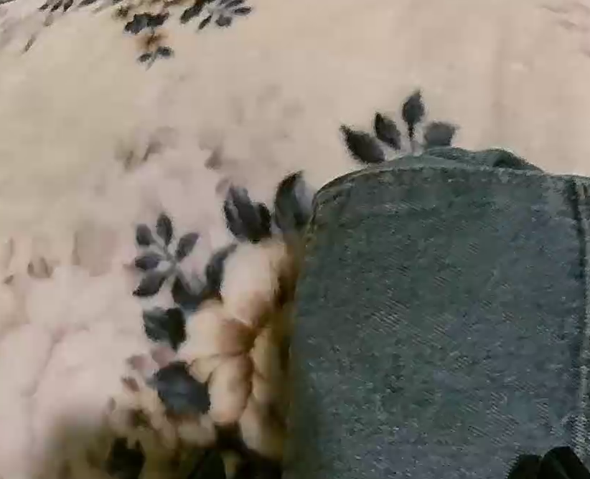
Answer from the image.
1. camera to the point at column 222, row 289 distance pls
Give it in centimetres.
Close to 18.5 centimetres.
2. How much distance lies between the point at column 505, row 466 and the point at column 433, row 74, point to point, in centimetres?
Somewhere around 16.6 centimetres.
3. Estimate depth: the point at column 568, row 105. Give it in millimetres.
Somewhere near 174 millimetres.
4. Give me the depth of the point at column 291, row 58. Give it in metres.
Maybe 0.199 metres.
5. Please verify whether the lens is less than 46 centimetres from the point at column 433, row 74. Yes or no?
Yes
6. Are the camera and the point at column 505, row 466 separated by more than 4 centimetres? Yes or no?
Yes
